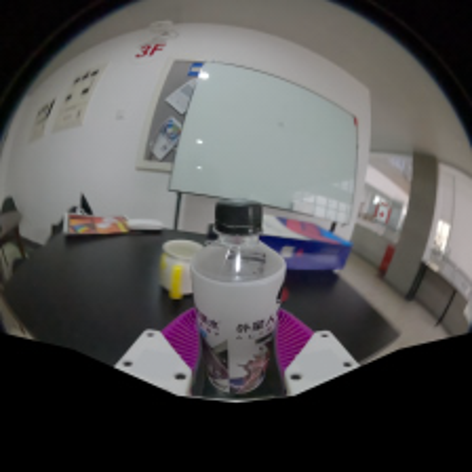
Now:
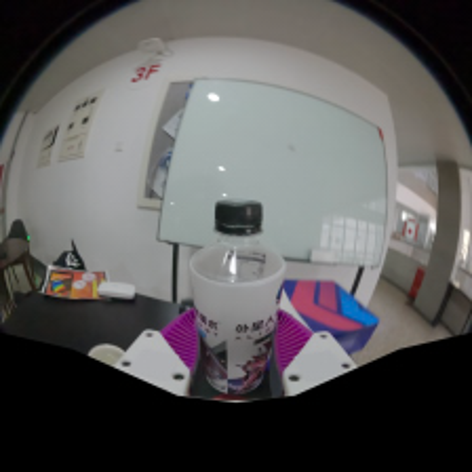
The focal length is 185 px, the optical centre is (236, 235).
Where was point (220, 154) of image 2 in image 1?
[224, 124]
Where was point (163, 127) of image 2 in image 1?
[165, 99]
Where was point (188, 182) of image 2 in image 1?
[198, 143]
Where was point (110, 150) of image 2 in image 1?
[111, 118]
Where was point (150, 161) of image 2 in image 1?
[152, 127]
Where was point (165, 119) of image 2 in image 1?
[168, 91]
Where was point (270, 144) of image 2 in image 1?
[264, 120]
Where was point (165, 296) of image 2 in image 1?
hidden
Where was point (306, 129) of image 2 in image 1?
[293, 112]
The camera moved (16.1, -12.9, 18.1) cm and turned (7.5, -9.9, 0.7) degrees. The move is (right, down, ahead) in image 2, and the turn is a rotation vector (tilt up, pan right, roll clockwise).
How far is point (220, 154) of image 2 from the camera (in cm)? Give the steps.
Match in image 1: (224, 124)
Lens distortion: too large to triangulate
Estimated depth ≈ 76.7 cm
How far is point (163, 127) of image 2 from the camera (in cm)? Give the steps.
Match in image 1: (165, 99)
Lens distortion: too large to triangulate
Estimated depth ≈ 106.3 cm
